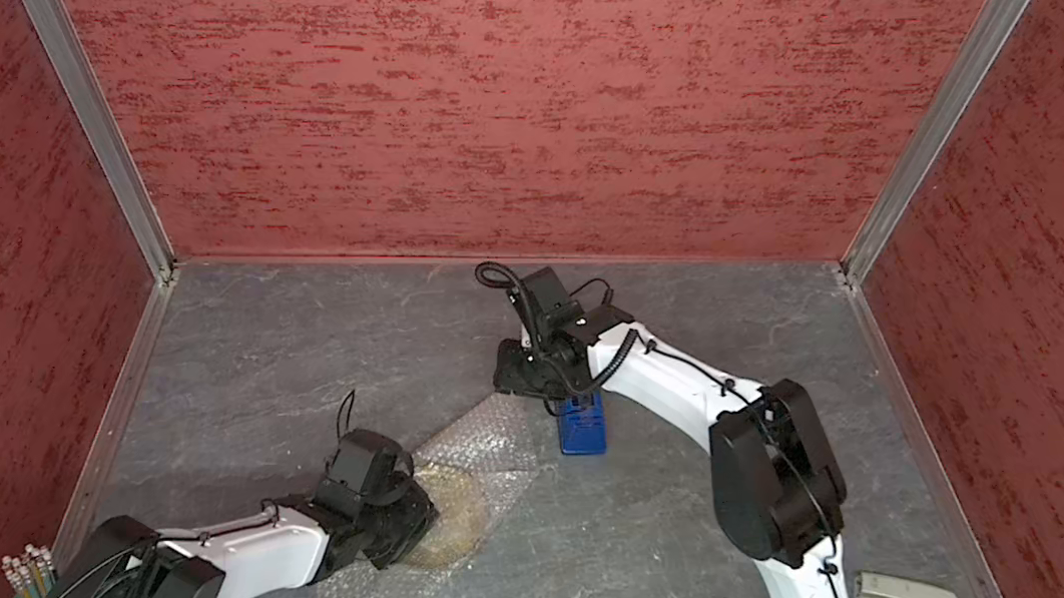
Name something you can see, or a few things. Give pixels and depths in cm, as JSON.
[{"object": "bundle of pencils", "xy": [31, 572], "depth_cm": 71.6}]
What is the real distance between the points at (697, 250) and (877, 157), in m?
0.30
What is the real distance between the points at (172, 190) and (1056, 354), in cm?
123.2
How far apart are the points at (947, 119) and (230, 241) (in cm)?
112.2
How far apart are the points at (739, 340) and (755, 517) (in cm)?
62.2
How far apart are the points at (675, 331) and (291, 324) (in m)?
0.61
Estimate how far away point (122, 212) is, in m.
1.15
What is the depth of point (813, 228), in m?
1.22
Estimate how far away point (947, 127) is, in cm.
103.4
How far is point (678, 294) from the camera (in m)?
1.20
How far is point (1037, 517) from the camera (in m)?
0.87
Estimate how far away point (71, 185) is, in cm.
100.4
